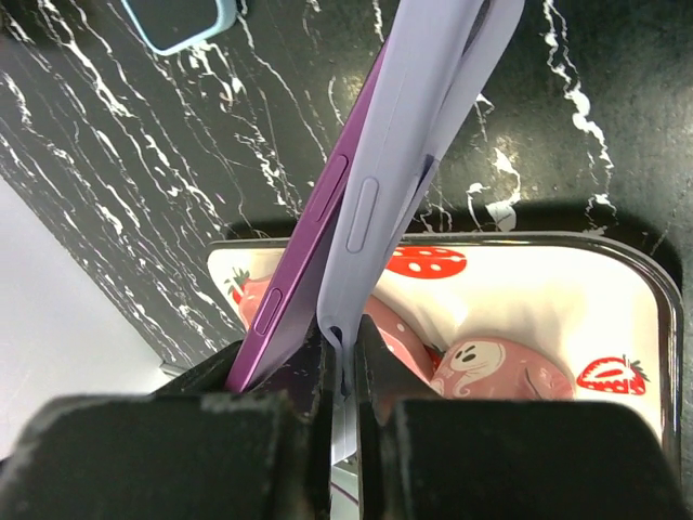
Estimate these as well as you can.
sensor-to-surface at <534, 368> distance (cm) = 24.2
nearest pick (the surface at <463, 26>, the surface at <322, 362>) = surface at <463, 26>
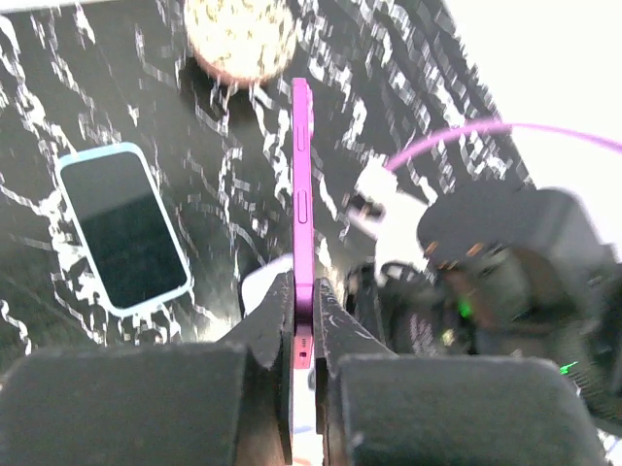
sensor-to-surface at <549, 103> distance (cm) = 58.4
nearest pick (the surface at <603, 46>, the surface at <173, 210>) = surface at <173, 210>
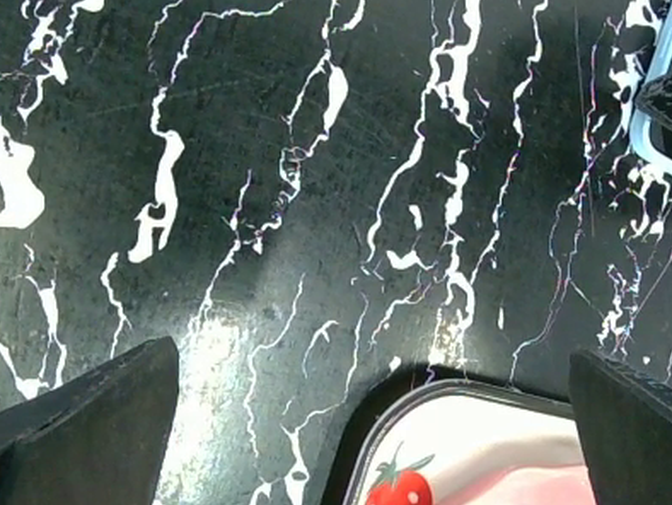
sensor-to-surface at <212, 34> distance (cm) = 26.4
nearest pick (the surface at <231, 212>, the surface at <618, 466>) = surface at <618, 466>
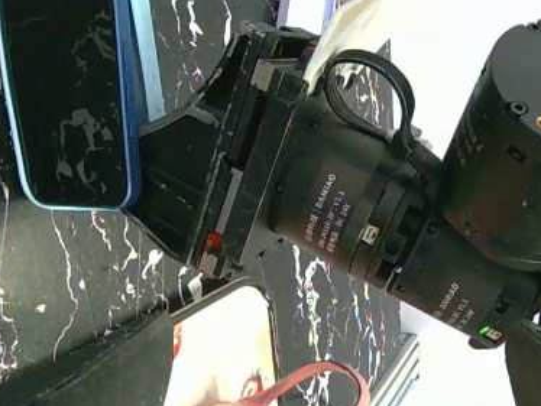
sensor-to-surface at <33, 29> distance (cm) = 24.9
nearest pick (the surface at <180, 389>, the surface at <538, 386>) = surface at <538, 386>
